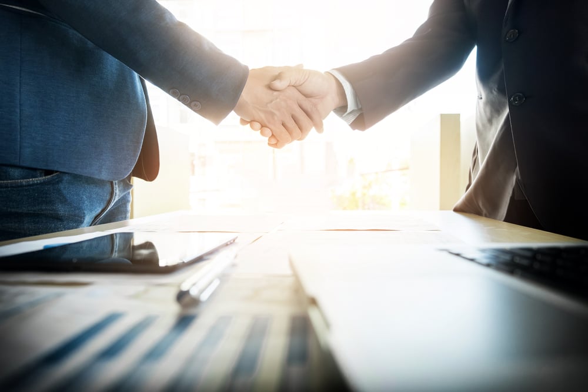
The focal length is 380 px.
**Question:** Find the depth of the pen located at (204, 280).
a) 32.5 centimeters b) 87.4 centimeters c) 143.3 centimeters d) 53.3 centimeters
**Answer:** a

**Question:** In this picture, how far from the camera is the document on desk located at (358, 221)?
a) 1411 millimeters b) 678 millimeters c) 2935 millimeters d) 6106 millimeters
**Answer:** b

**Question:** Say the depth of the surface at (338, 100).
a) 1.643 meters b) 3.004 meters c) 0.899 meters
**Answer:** c

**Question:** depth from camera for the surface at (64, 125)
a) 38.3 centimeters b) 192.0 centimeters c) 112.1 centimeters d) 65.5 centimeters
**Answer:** d

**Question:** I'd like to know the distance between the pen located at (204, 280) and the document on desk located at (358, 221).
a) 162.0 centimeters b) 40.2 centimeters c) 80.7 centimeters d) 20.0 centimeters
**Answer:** b

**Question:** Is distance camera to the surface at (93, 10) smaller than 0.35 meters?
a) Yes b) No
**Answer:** b

